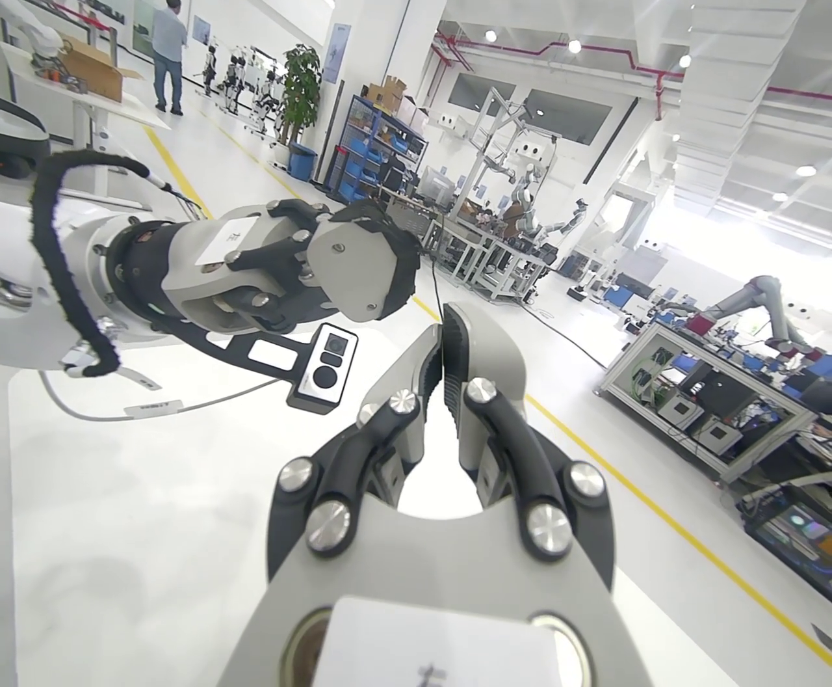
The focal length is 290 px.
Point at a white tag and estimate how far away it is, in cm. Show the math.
Location: (377, 643)
Edges: (324, 642), (554, 642)
Size in pixels = 554 - 324 = 230 px
Actual size ≈ 3.5 cm
Depth = focal length × actual size / size in pixels = 290 × 3.5 / 230 = 4.4 cm
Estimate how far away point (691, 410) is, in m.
2.619
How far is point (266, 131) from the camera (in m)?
5.894
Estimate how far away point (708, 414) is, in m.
2.595
